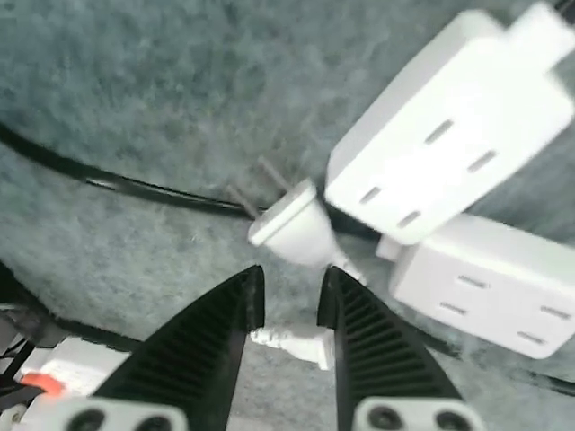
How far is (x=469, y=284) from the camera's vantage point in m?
0.109

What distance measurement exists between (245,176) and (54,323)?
160mm

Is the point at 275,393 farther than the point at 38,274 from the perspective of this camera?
Yes

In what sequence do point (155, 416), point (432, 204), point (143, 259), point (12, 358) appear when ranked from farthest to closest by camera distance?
point (12, 358) → point (143, 259) → point (432, 204) → point (155, 416)

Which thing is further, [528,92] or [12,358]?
[12,358]

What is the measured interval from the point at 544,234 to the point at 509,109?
0.187ft

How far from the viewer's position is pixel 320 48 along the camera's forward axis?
0.314 feet

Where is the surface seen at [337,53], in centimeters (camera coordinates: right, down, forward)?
(1.0, -3.8, 9.6)

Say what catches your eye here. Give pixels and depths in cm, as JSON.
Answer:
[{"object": "white plug", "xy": [289, 228], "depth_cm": 11.8}, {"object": "outlet socket", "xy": [453, 127], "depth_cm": 8.2}]

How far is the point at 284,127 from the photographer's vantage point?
11.1 cm

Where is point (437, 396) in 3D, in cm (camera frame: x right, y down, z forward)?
(2.8, 3.6, 8.1)

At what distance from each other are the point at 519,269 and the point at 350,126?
2.24 inches

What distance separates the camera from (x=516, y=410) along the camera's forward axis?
0.186 metres

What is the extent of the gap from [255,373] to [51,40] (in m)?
0.172

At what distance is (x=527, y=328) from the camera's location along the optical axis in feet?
0.367

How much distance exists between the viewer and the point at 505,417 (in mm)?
192

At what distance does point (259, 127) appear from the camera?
0.113 m

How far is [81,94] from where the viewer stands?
11.7 centimetres
